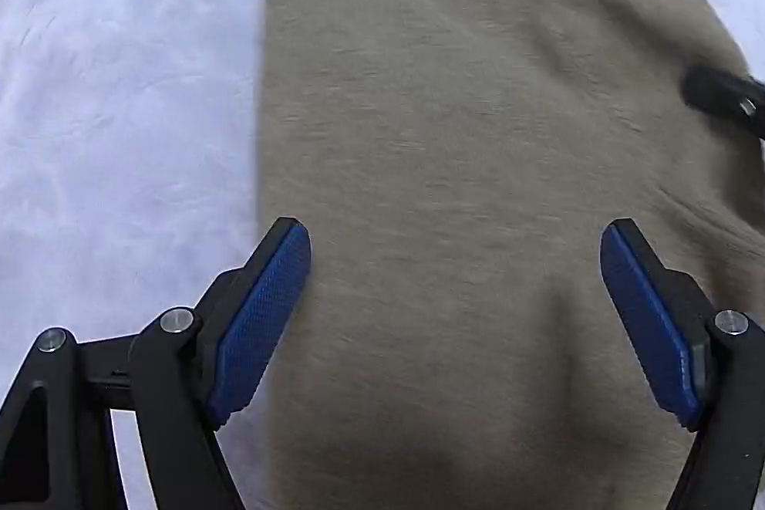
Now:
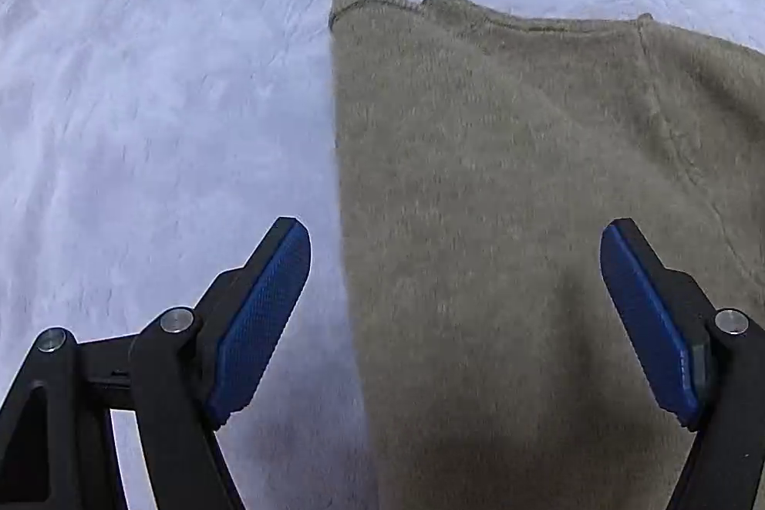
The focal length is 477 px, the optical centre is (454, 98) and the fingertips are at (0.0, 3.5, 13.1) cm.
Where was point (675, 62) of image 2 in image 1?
out of view
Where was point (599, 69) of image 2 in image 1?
out of view
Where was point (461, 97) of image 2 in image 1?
[380, 18]
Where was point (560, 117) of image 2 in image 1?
[465, 36]
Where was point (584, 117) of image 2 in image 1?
[491, 40]
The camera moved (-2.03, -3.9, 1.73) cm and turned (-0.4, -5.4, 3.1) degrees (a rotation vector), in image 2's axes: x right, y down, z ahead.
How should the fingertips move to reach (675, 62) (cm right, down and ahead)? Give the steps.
In image 1: out of view, so can't triangulate
Depth by eye ≈ 21.9 cm
Right of the camera ≈ 11.1 cm
Down from the camera ≈ -1.8 cm
Offset = (right, down, depth) - fingertips = (11.1, -1.8, 21.9) - (0.0, 3.5, 13.1) = (11.1, -5.3, 8.8) cm
Between the fingers? no
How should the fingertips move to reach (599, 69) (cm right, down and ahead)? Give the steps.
In image 1: out of view, so can't triangulate
Depth by eye ≈ 22.1 cm
Right of the camera ≈ 7.0 cm
Down from the camera ≈ -1.4 cm
Offset = (right, down, depth) - fingertips = (7.0, -1.4, 22.1) - (0.0, 3.5, 13.1) = (7.0, -4.9, 9.0) cm
Between the fingers? no
